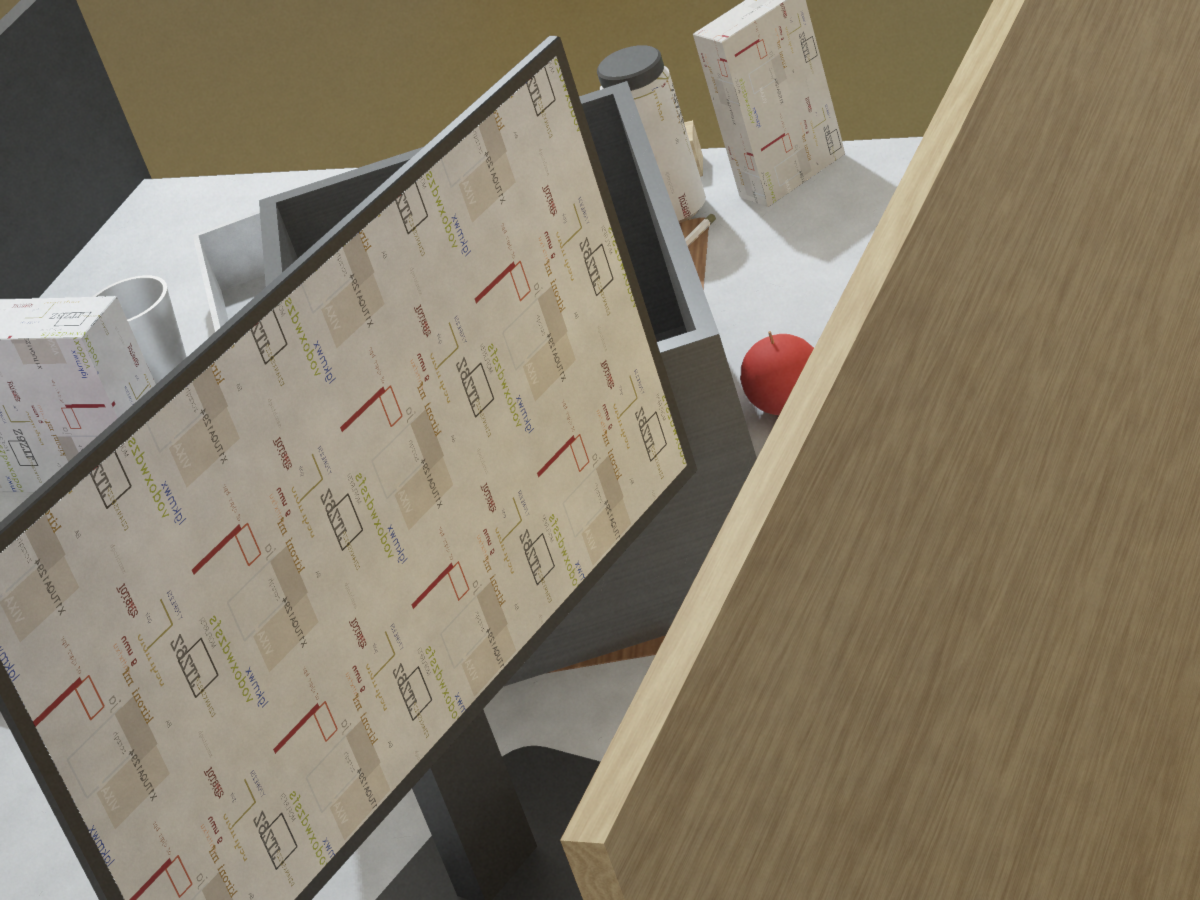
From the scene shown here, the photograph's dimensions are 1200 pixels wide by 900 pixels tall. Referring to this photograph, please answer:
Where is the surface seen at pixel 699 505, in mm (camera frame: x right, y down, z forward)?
(67, 37, 1841)

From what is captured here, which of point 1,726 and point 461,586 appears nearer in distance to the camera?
point 461,586

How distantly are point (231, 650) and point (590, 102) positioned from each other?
2.463 ft

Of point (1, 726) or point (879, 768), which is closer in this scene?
point (879, 768)

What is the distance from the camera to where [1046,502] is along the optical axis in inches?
65.11

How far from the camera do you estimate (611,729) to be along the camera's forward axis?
1.829 m

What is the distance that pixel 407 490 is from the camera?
157.4 centimetres

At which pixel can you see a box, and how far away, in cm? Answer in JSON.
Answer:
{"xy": [769, 96], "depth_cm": 230.4}

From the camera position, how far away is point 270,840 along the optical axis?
1.524 meters

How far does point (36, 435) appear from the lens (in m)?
2.246

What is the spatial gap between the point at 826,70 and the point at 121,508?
288.2 cm

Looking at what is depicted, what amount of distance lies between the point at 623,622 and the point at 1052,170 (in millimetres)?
446

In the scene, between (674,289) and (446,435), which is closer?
(446,435)

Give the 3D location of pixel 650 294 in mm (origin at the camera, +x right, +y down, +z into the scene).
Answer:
(41, -125, 2195)

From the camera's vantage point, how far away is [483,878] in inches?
66.87

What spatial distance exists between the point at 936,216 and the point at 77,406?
95.2cm

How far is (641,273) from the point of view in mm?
2184

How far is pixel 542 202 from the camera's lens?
163.5 centimetres
